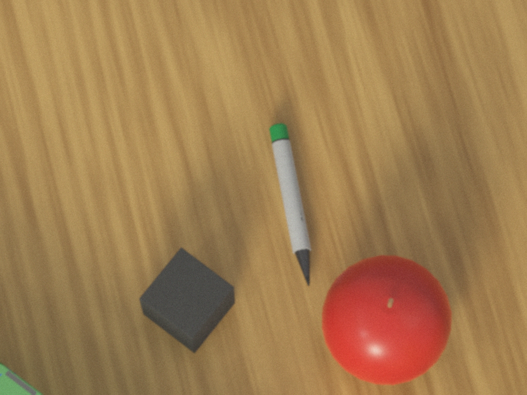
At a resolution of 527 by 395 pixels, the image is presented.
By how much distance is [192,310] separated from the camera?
41.50 inches

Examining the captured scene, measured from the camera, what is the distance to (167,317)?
1053 mm

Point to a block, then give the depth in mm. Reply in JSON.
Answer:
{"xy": [188, 299], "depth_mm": 1056}

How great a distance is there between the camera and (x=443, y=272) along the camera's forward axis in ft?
3.600

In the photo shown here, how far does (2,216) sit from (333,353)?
20.6cm

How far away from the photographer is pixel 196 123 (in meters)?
1.124

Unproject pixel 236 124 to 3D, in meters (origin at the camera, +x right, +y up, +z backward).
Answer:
(-0.015, 0.041, -1.123)

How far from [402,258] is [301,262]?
6.7 cm

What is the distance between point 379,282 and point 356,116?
0.427 feet

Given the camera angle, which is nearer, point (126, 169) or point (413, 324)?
point (413, 324)

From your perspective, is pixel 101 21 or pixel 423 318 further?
pixel 101 21

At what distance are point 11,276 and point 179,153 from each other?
0.117 metres

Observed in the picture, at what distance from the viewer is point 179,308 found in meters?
1.055

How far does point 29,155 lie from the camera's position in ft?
3.669

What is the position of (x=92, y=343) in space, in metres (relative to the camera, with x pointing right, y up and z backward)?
(-0.094, -0.080, -1.086)

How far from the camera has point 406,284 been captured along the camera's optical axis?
3.384ft

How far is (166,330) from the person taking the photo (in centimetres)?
108.2
